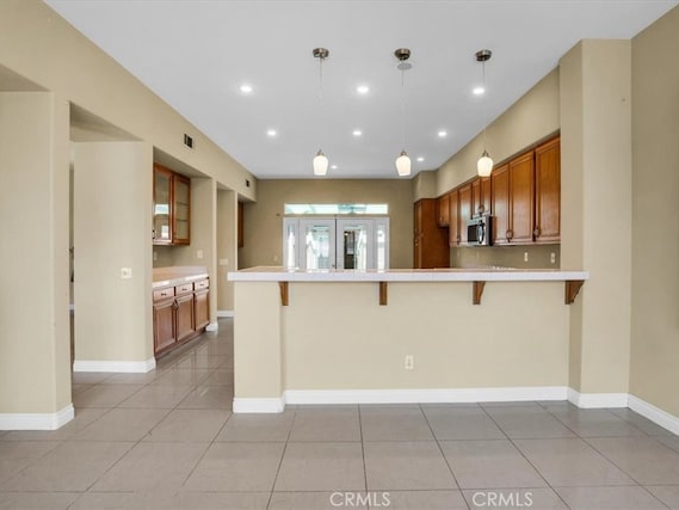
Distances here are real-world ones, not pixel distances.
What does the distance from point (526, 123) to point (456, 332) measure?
7.70 ft

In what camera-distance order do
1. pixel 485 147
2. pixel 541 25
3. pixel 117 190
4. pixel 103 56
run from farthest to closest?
pixel 485 147
pixel 117 190
pixel 103 56
pixel 541 25

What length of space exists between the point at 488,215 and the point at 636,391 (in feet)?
8.26

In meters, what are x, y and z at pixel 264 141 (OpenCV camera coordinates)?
(-1.12, -1.70, 5.57)

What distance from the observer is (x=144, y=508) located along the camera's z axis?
73.4 inches

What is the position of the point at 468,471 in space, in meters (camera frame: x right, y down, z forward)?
(0.75, 1.24, 2.11)

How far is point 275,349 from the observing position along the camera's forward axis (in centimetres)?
295

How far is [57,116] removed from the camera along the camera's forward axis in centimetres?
276

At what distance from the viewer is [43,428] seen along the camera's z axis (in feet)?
8.93

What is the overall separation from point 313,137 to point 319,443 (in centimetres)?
417

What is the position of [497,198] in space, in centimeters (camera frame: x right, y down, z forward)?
(201, -71, 463)

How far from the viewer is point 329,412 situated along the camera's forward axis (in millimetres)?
2911

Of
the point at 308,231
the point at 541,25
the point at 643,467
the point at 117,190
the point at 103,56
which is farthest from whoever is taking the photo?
the point at 308,231

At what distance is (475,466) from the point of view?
2.15 metres

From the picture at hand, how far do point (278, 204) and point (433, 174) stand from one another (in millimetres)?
3432

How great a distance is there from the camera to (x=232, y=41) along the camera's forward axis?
2.95 m

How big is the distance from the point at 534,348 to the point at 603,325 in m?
0.55

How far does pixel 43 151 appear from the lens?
2.70 meters

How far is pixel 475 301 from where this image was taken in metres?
3.04

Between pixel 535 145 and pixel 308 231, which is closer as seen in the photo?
pixel 535 145

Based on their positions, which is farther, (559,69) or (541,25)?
(559,69)

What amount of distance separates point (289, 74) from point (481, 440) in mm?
3416

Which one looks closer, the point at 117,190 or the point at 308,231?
the point at 117,190
